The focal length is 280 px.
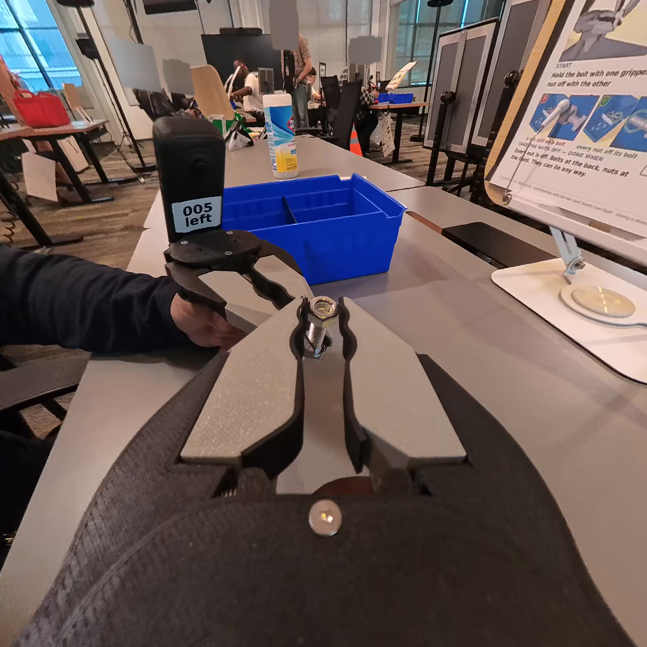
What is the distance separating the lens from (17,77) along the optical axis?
3.53 metres

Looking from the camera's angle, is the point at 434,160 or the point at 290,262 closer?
the point at 290,262

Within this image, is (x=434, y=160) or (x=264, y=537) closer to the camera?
(x=264, y=537)

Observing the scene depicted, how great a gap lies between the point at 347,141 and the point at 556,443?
2312 millimetres

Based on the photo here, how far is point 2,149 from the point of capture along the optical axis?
1.97m

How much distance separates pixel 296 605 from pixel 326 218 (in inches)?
22.40

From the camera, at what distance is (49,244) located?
248.1 cm

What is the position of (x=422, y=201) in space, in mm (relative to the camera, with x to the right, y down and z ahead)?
(249, -308, 702)

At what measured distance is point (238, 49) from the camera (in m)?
4.86

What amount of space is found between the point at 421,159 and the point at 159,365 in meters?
5.00

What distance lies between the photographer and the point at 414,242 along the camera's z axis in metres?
0.53

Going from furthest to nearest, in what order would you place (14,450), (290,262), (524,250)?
(524,250) > (14,450) > (290,262)

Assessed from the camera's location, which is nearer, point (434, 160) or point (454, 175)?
point (434, 160)

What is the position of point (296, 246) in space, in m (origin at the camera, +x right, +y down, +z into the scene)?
(-0.036, -0.103, 0.369)

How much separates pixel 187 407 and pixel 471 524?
0.07 m

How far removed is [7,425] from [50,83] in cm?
665.2

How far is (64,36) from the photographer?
4.33 meters

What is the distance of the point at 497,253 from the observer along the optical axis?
1.577 ft

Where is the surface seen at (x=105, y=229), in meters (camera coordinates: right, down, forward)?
(-2.125, -0.925, 2.740)

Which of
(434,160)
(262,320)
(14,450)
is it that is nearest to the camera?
(262,320)

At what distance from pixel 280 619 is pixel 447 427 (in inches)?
2.02

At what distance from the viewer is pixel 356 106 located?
196.8 centimetres

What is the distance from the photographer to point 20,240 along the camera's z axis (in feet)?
8.55
